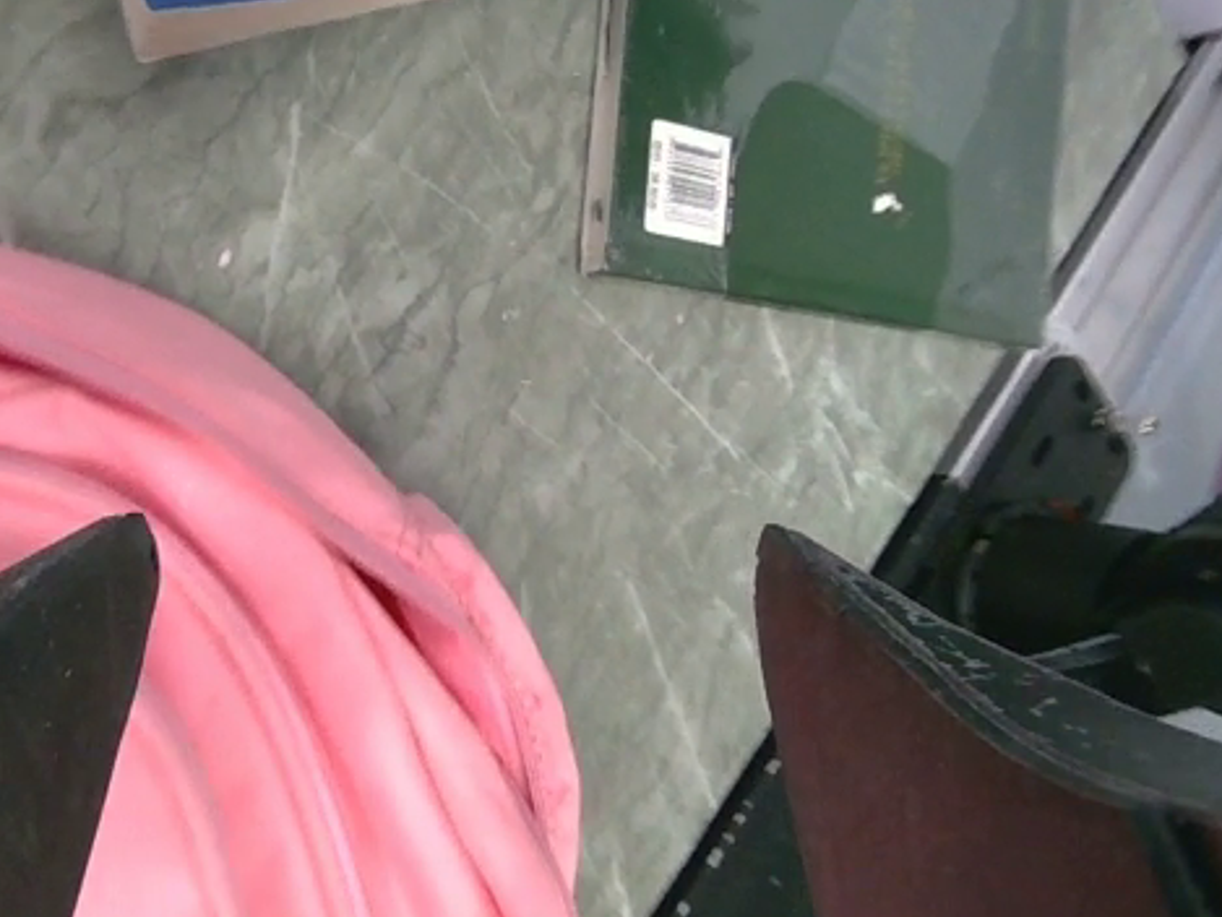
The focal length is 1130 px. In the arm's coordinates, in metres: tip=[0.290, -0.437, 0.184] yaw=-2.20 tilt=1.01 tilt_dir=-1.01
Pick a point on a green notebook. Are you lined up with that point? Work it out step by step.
Green notebook: pixel (855, 123)
Spot straight below the gripper: (224, 505)
Offset right in the image ≈ 0.231 m
Offset up in the image ≈ 0.124 m
Image right, in the arm's axes = (cos(yaw), sin(yaw)) = (cos(-2.20), sin(-2.20)) = (-0.589, -0.808)
Image up, in the arm's axes = (-sin(yaw), cos(yaw)) = (0.808, -0.589)
Move = offset right · image right + offset up · image up = 0.231 · (-0.589, -0.808) + 0.124 · (0.808, -0.589) = (-0.036, -0.260) m
New position = tip + move = (0.290, -0.437) + (-0.036, -0.260) = (0.254, -0.697) m
Length of the move = √((-0.036)² + (-0.260)²) = 0.262 m
Lined up (within 0.02 m)? 0.262 ≥ 0.02, so no
